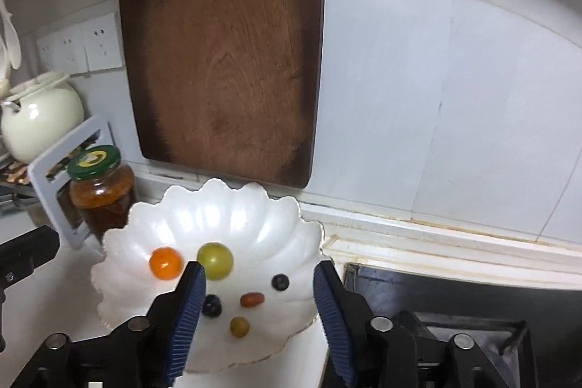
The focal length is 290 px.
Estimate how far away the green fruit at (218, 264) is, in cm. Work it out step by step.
Actual size ≈ 4.8 cm
Edges: (206, 243), (225, 277)
Apparent size = √((225 − 206)² + (277 − 243)²) = 39 px
Distance = focal length × actual size / apparent size = 290 × 4.8 / 39 = 35.7 cm
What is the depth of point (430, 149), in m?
0.319
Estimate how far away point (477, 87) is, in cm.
25.2
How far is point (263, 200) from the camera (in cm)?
42.1
